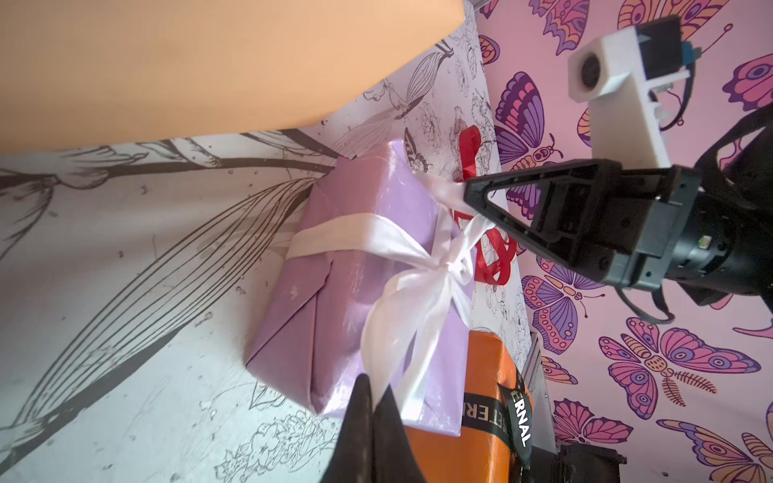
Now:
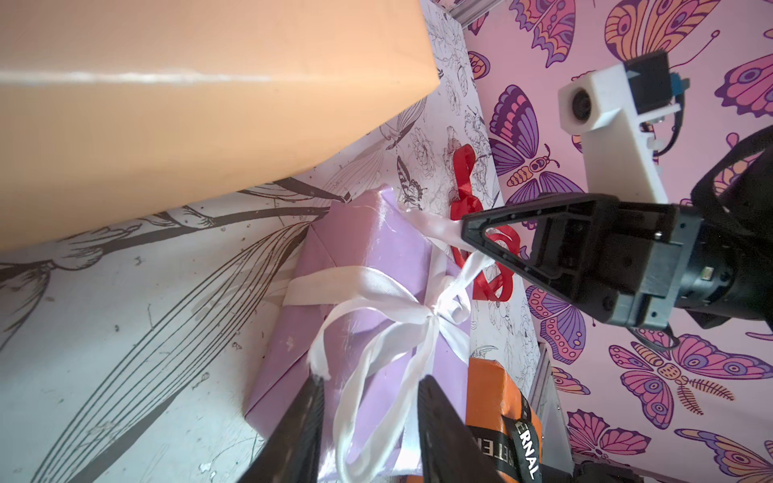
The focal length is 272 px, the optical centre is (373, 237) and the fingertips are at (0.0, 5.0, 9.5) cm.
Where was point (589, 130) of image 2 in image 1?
[596, 96]
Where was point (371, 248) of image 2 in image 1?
[380, 196]
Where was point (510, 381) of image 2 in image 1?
[506, 354]
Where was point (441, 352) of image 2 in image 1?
[448, 310]
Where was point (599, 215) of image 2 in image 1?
[601, 179]
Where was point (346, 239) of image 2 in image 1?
[354, 189]
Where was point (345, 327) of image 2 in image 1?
[353, 271]
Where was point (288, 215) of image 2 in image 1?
[295, 168]
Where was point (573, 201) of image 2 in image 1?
[577, 165]
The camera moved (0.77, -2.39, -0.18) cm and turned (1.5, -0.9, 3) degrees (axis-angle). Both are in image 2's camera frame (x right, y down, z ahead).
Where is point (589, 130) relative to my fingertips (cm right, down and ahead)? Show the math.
Same point in image 1: (596, 96)
Lens distortion: small
Corrected for the turn = (596, 96) rotated by (-1.5, 0.9, -3) degrees = (593, 92)
Disparity in y = 92 - 130 = -38 px
Pixels from centre = 92 - 237 = -145 px
Depth = (focal length * move down - pixels from centre * move ahead) / disparity = (272 * (-2.39) - (-145) * (-0.18)) / (-38) = (-650.08 - 26.1) / (-38) = -676.18 / (-38) = 17.8 cm
Right of the camera ~ 14.2 cm
Down from the camera ~ -6.6 cm
Offset = (right, down, depth) - fingertips = (14.2, -6.6, 17.8) - (0.0, 5.0, 9.5) = (14.2, -11.6, 8.3) cm
Between the fingers? no
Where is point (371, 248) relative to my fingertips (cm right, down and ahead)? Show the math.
Same point in image 1: (380, 196)
Lens distortion: small
Corrected for the turn = (380, 196) rotated by (-1.5, 0.9, -3) degrees = (382, 203)
Disparity in y = 203 - 248 = -45 px
Pixels from centre = 203 - 237 = -34 px
Depth = (focal length * move down - pixels from centre * move ahead) / disparity = (272 * (-2.39) - (-34) * (-0.18)) / (-45) = (-650.08 - 6.12) / (-45) = -656.2 / (-45) = 14.6 cm
Right of the camera = (x - centre x) * depth / focal length = (371 - 373) * 14.6 / 272 = -0.1 cm
Down from the camera = (y - centre y) * depth / focal length = (248 - 237) * 14.6 / 272 = 0.6 cm
Offset = (right, down, depth) - fingertips = (-0.1, 0.6, 14.6) - (0.0, 5.0, 9.5) = (-0.1, -4.4, 5.1) cm
Between the fingers? no
